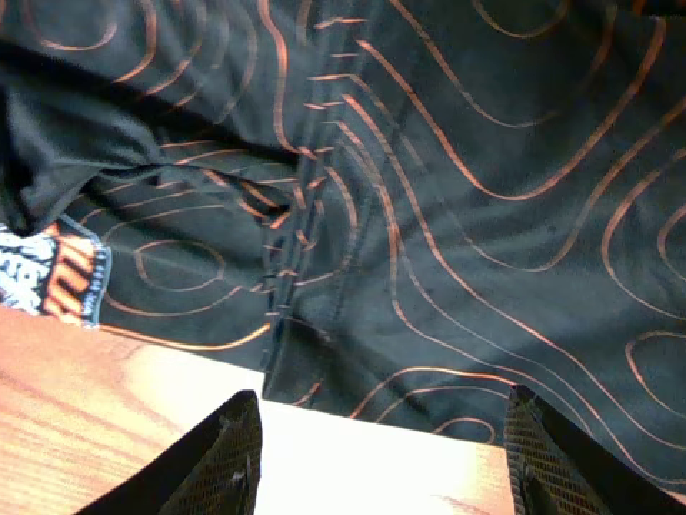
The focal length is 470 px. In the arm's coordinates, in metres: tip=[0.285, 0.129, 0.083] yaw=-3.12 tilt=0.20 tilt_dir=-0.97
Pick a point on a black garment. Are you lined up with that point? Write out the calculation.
Black garment: pixel (433, 202)
Going straight down, the gripper lands at: (407, 282)
Error right in the image ≈ 0.009 m
Error up in the image ≈ 0.033 m
Image right, in the arm's axes = (cos(yaw), sin(yaw)) = (cos(-3.12), sin(-3.12)) = (-1.000, -0.022)
Image up, in the arm's axes = (-sin(yaw), cos(yaw)) = (0.022, -1.000)
Move = error right · image right + error up · image up = 0.009 · (-1.000, -0.022) + 0.033 · (0.022, -1.000) = (-0.008, -0.033) m
Target = tip + move = (0.285, 0.129) + (-0.008, -0.033) = (0.277, 0.096) m
Distance to move = √((-0.008)² + (-0.033)²) = 0.034 m
Lined up (within 0.02 m)? 0.034 ≥ 0.02, so no
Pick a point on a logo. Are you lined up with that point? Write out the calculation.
Logo: pixel (49, 266)
Going straight down, the gripper lands at: (407, 282)
Error right in the image ≈ -0.157 m
Error up in the image ≈ 0.001 m
Image right, in the arm's axes = (cos(yaw), sin(yaw)) = (cos(-3.12), sin(-3.12)) = (-1.000, -0.022)
Image up, in the arm's axes = (-sin(yaw), cos(yaw)) = (0.022, -1.000)
Move = error right · image right + error up · image up = -0.157 · (-1.000, -0.022) + 0.001 · (0.022, -1.000) = (0.157, 0.002) m
Target = tip + move = (0.285, 0.129) + (0.157, 0.002) = (0.442, 0.131) m
Distance to move = √(0.157² + 0.002²) = 0.157 m
Lined up (within 0.02 m)? 0.157 ≥ 0.02, so no
